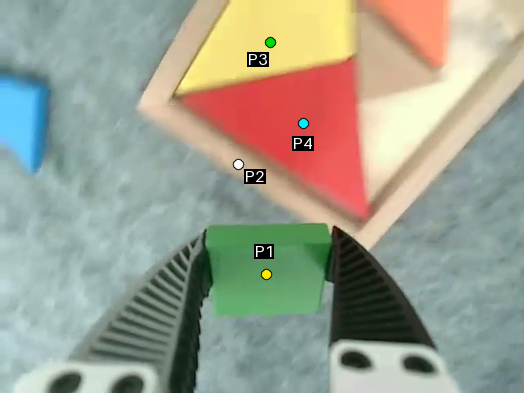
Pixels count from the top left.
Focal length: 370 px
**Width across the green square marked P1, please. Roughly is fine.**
around 4cm

